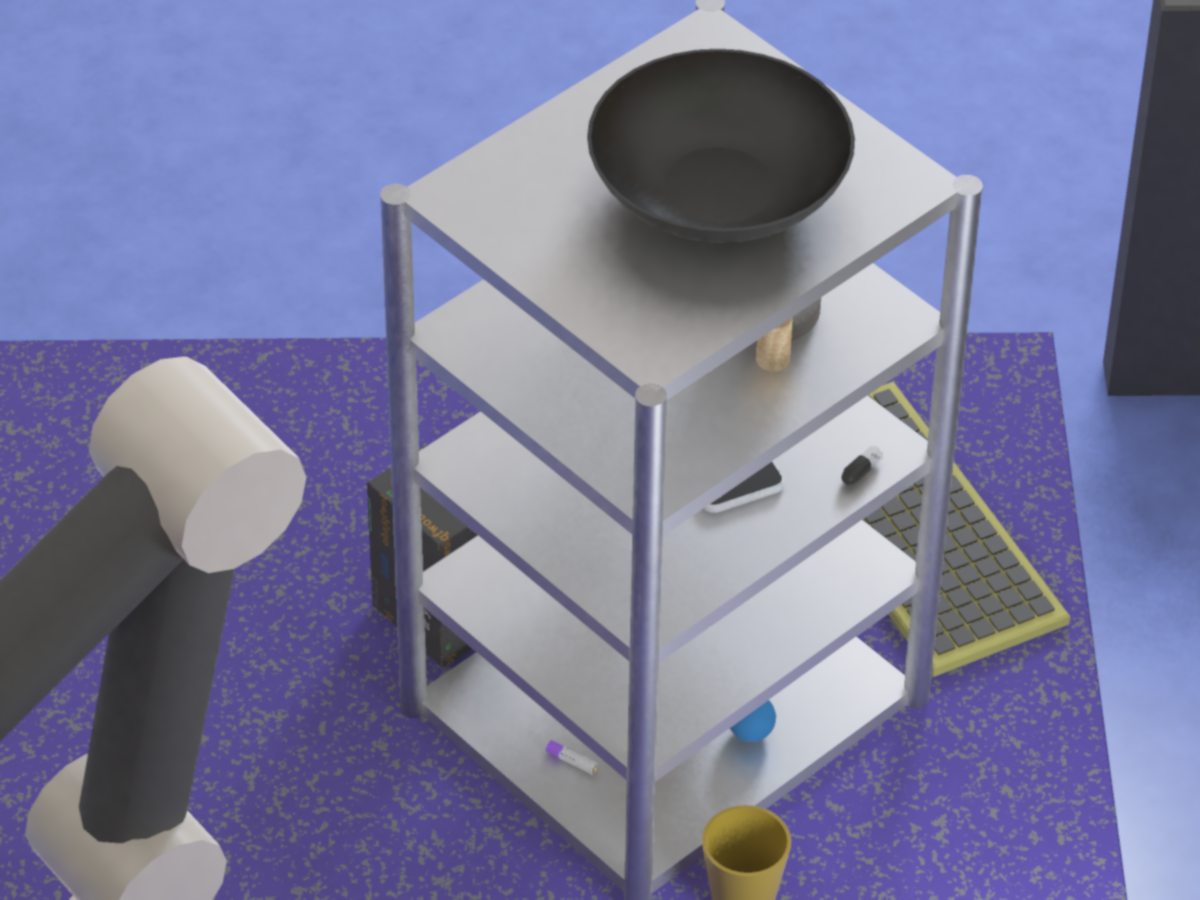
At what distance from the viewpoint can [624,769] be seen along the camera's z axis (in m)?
3.207

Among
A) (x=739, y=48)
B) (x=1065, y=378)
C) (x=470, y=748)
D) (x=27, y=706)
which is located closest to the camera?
(x=27, y=706)

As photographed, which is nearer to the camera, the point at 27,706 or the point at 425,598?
the point at 27,706

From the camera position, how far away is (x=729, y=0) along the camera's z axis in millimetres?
5459

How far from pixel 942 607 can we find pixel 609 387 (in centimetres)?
52.9

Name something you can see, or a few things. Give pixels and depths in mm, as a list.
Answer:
- bowl [720, 144]: 3052 mm
- cup [745, 853]: 3309 mm

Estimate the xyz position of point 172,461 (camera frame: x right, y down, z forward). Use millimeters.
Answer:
(-292, 8, 2876)

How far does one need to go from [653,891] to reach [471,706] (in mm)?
229

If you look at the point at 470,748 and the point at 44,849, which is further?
the point at 470,748

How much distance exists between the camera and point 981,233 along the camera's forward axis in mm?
5167

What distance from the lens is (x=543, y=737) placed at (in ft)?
11.162

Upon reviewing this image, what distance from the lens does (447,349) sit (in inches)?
122.46

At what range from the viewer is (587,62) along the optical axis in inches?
211.58

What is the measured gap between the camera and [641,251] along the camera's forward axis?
298.2cm

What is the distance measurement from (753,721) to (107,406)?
0.696 meters

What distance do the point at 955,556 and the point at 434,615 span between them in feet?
1.579

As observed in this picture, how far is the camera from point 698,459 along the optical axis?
3.037 meters

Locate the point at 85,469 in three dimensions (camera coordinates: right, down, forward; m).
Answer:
(-0.442, 0.017, 3.620)
